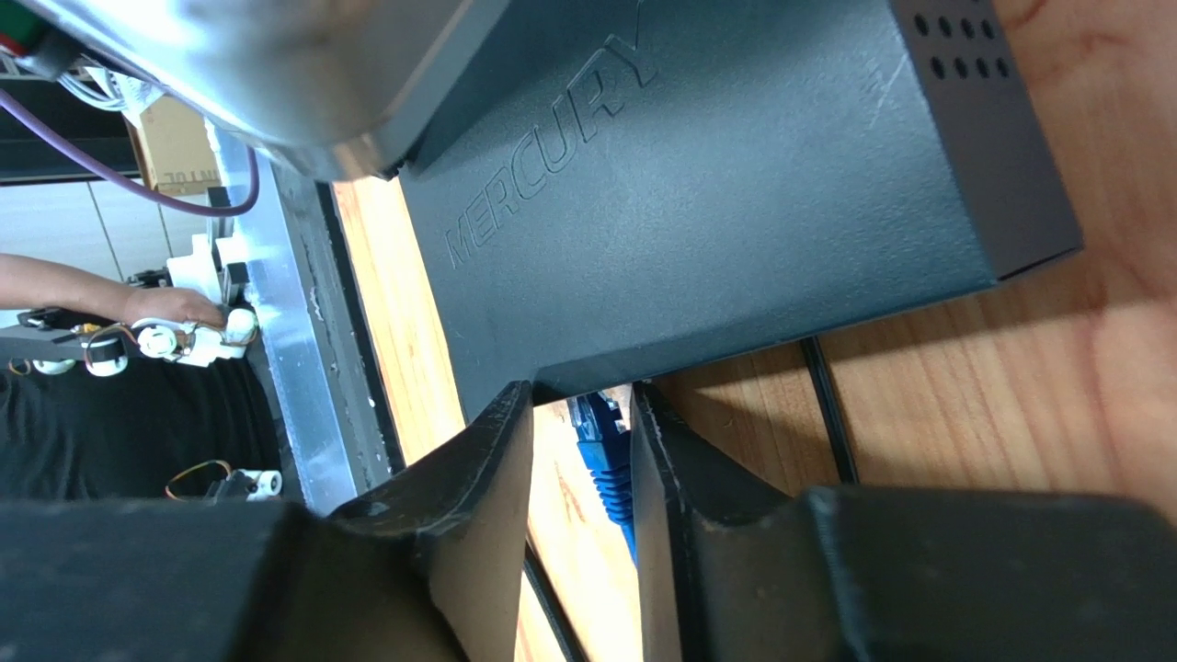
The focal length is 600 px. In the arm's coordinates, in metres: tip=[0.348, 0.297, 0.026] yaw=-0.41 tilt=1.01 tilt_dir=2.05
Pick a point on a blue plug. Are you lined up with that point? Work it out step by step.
Blue plug: pixel (604, 449)
Where the gripper would land if it went straight down: (578, 397)
Offset right in the image ≈ 0.013 m
Offset up in the image ≈ -0.008 m
Image right, in the arm's axes = (cos(yaw), sin(yaw)) = (cos(-0.41), sin(-0.41)) = (0.917, -0.399)
Image up, in the arm's axes = (-sin(yaw), cos(yaw)) = (0.399, 0.917)
Move = offset right × image right + offset up × image up = 0.013 × (0.917, -0.399) + (-0.008) × (0.399, 0.917) = (0.009, -0.013) m
Target = tip + move = (0.348, 0.297) + (0.009, -0.013) = (0.357, 0.284) m
Distance to move = √(0.009² + (-0.013)²) = 0.016 m
Lined up (within 0.02 m)? 0.016 < 0.02, so yes
